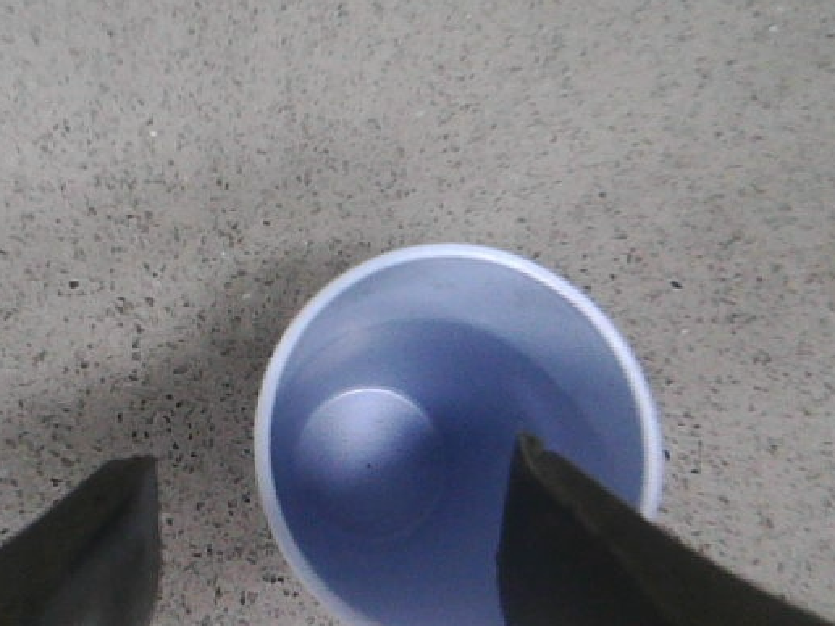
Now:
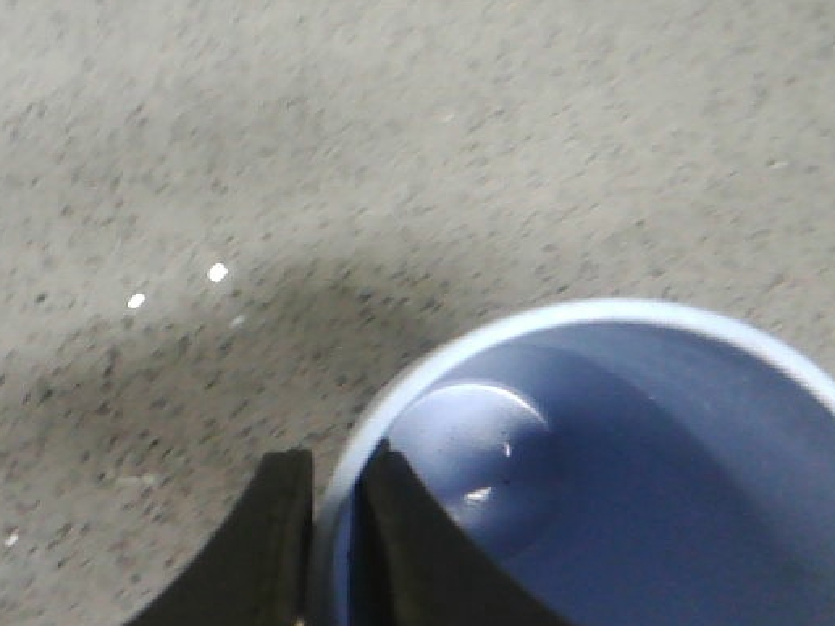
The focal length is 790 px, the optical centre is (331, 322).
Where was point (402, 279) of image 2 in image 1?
hidden
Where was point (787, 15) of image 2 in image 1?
[732, 2]
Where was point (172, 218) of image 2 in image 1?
[185, 209]
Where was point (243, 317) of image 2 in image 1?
[251, 291]
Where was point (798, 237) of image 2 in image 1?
[754, 199]
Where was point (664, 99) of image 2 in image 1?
[622, 83]
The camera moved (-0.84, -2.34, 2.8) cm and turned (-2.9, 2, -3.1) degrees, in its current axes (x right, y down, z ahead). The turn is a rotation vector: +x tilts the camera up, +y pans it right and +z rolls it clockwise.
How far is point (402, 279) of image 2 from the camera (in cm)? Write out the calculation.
Match in image 1: hidden, so can't triangulate
Estimated depth ≈ 24.1 cm
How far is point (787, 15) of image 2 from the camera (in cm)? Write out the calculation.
Match in image 1: (732, 2)
Lens distortion: small
Corrected for the turn = (732, 2) rotated by (2.9, -2, 3.1) degrees = (724, -18)
Disparity in x = 724 - 787 = -63 px
Pixels from centre = 724 - 331 = 393 px
Depth = (focal length × move right - pixels from centre × move ahead) / disparity = (790 × (-0.84) - 393 × 2.8) / (-63) = (-663.6 - 1100.4) / (-63) = -1764 / (-63) = 28.0 cm
